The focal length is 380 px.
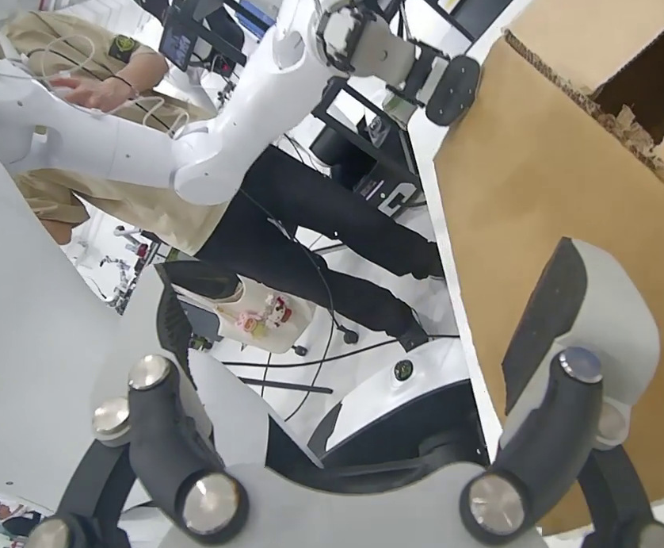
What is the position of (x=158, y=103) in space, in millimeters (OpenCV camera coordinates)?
(-390, -371, 851)

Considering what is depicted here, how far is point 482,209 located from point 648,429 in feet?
0.452

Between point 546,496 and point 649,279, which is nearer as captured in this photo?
point 546,496

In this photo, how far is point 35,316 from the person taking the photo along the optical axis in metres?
0.381

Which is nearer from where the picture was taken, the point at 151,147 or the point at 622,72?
the point at 622,72

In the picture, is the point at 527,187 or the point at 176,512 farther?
the point at 527,187

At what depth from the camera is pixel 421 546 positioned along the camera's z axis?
5.6 centimetres

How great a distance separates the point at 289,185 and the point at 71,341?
641 mm

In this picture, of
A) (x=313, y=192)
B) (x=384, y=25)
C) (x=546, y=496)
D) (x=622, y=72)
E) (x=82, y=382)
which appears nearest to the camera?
(x=546, y=496)

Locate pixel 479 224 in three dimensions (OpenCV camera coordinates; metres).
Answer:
(0.088, -0.027, 0.223)

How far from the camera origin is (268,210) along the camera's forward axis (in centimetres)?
98.0

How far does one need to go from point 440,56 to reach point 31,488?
1.758 ft

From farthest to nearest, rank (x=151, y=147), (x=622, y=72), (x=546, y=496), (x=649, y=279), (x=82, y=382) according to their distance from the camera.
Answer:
(x=151, y=147)
(x=82, y=382)
(x=622, y=72)
(x=649, y=279)
(x=546, y=496)

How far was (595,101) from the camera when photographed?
177mm

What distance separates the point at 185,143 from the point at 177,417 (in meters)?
0.580

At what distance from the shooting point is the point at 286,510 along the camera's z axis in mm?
62

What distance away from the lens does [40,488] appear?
39.3cm

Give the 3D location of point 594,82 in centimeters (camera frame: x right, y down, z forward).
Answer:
(13.9, -9.9, 17.6)

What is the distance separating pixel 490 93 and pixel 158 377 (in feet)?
0.863

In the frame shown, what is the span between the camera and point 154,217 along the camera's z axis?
870 millimetres

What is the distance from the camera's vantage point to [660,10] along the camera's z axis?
15.1cm

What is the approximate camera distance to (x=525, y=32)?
22.8cm

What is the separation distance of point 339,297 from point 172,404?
102.8 centimetres
